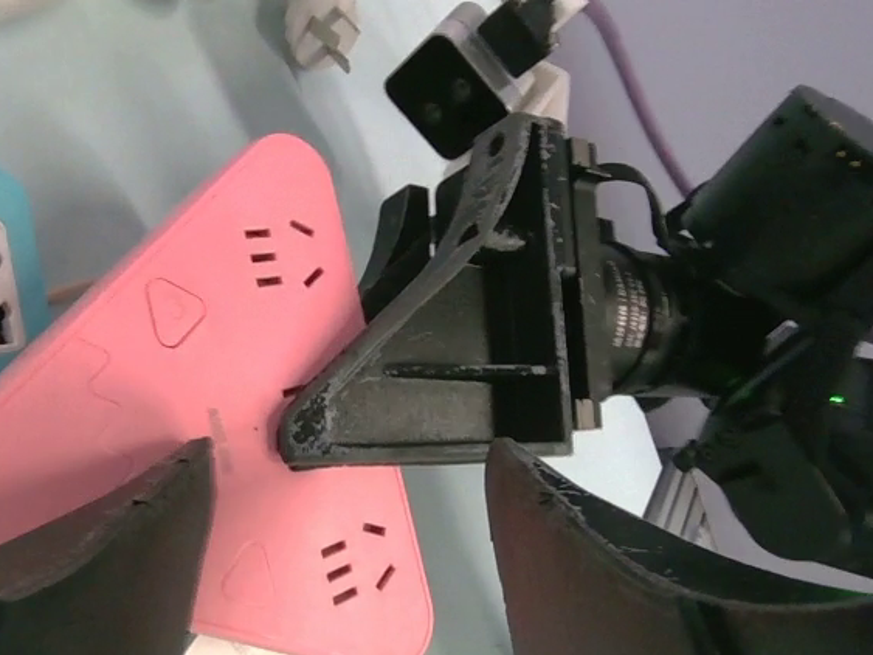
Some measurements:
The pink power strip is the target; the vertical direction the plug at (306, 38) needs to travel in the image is down.
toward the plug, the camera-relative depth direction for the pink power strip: farther
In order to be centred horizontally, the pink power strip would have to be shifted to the right.
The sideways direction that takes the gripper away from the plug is right.
